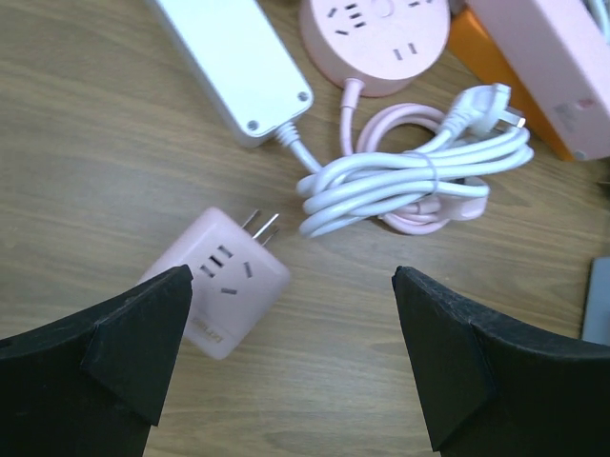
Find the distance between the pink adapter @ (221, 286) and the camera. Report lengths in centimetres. 17.9 centimetres
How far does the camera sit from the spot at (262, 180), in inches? 9.6 inches
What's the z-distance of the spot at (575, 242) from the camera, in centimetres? 31.4 centimetres
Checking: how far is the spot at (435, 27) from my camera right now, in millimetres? 250 millimetres
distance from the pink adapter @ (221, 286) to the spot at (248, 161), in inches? 3.7 inches
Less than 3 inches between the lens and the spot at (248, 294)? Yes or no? no
